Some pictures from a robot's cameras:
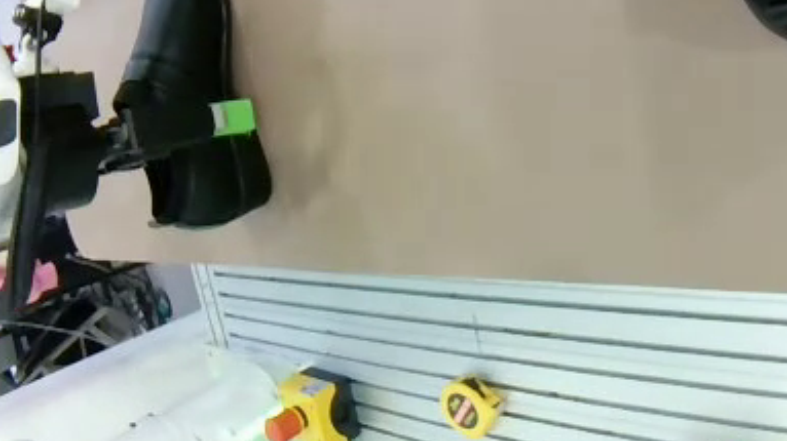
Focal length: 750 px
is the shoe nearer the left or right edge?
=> left
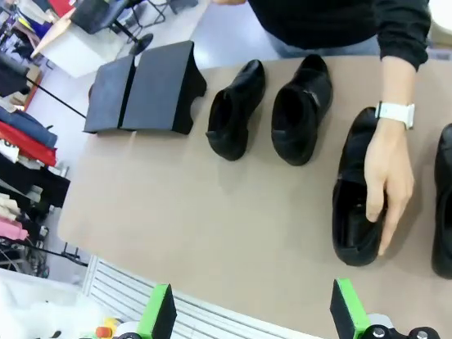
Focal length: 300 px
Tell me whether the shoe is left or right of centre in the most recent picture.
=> right
